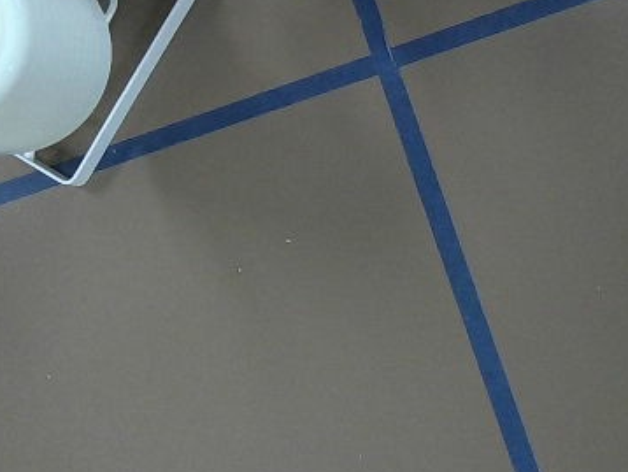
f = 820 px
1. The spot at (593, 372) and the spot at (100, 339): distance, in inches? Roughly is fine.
9 in
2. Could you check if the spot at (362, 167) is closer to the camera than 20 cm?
Nope
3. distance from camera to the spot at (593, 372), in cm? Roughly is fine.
36 cm
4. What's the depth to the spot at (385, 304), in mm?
366 mm
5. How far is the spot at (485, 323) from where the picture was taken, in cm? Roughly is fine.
36 cm
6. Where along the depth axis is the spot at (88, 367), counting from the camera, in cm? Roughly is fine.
38 cm
